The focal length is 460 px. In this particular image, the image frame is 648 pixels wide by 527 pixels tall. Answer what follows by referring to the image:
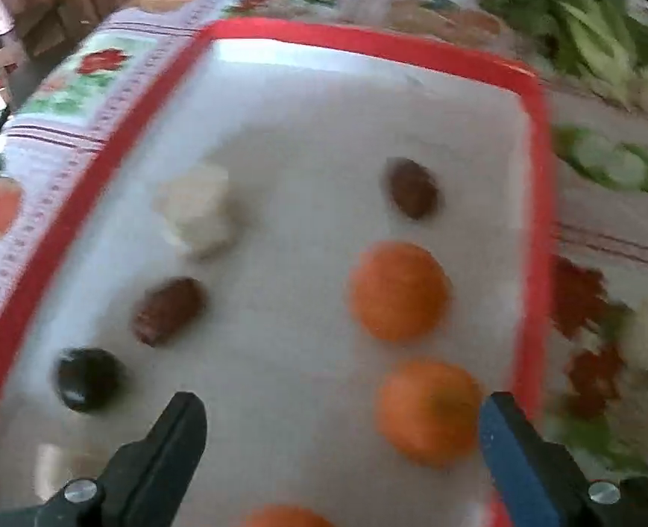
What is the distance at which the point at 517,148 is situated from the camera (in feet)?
0.71

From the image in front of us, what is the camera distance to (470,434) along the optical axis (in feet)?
0.42

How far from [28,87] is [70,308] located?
92.4cm

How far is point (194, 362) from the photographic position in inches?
6.63

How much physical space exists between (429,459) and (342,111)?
0.586 ft

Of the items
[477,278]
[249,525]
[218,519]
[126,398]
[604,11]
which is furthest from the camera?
[604,11]

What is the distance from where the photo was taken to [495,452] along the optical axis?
95 mm

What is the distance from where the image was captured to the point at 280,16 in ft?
0.99

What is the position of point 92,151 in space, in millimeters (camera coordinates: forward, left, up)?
(234, 133, 64)

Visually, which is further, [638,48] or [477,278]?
[638,48]

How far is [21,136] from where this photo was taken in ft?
0.79

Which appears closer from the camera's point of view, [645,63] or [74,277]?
[74,277]

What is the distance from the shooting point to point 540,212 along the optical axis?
16.9 cm

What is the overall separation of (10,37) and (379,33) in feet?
4.14

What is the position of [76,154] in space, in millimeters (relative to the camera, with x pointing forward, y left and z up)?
(233, 143, 63)

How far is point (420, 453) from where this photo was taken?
129 millimetres

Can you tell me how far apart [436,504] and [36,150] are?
0.910 ft

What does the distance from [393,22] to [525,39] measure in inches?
3.79

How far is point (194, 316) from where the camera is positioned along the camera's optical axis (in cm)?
17.3

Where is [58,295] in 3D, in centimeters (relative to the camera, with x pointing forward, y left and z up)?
(18.2, 12.0, -1.3)

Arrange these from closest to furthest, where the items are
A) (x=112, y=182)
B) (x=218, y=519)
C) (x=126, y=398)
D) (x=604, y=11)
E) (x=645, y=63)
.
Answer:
(x=218, y=519)
(x=126, y=398)
(x=112, y=182)
(x=604, y=11)
(x=645, y=63)

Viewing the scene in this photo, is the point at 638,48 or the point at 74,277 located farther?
the point at 638,48

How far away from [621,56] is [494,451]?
259 millimetres
